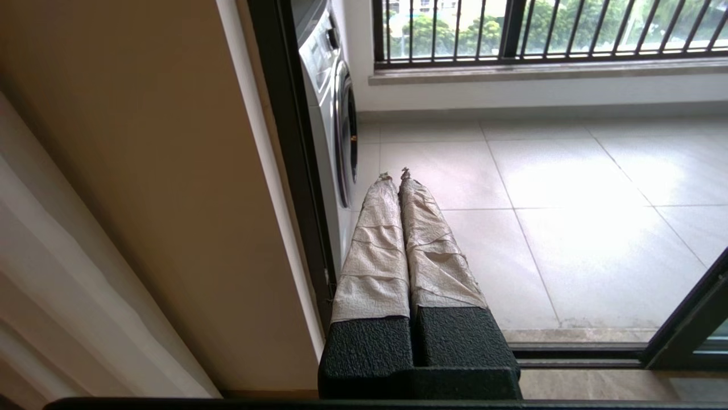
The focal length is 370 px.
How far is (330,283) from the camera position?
0.712 m

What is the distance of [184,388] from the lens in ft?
1.771

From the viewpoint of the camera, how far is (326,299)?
28.41 inches

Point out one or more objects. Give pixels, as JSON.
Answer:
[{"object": "floor track", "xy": [575, 353]}]
